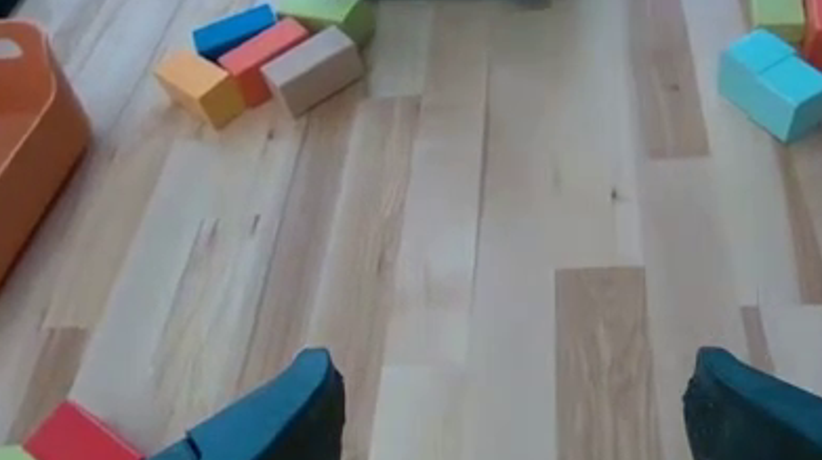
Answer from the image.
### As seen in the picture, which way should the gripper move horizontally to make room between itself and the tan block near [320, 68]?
right

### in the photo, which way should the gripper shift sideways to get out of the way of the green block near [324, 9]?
right

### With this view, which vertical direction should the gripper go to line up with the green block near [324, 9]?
up

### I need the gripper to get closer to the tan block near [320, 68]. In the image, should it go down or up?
up

